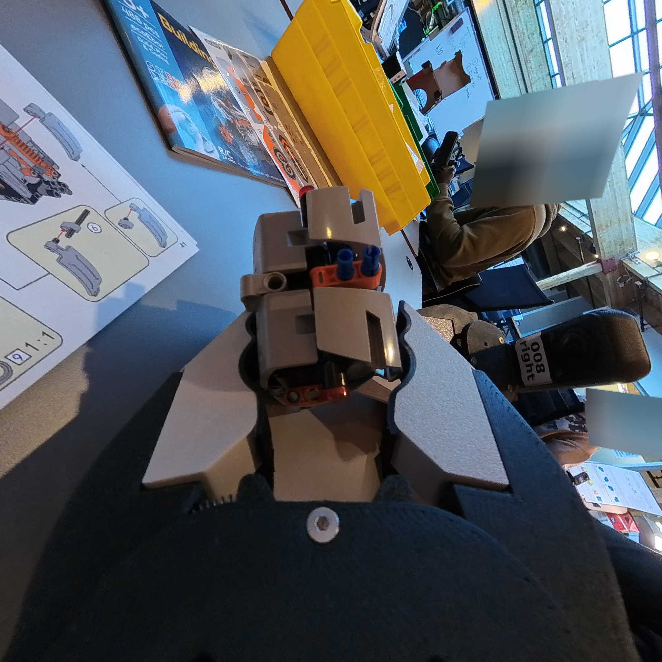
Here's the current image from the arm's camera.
(1) Which of the point at x=33, y=522 and the point at x=582, y=494 is at the front, depth-wise?
Solution: The point at x=33, y=522
(2) what is the distance from camera to the point at x=169, y=110 minus the distance to the point at x=493, y=460
Give it in mm.
Solution: 113 millimetres
(3) Tell me the distance from the camera to the point at x=165, y=88. Give it in mm.
Solution: 180 millimetres
(4) Am I right that the point at x=29, y=462 is closer to the camera than the point at x=420, y=565, or not?
Solution: Nope
(5) How far is the point at x=29, y=462 to the point at x=493, y=460 in mm?
Solution: 134 millimetres
(6) Estimate, in the real 3D scene, the distance from the point at x=165, y=88 to the point at x=582, y=494. Give it in mm.
Solution: 2796 millimetres
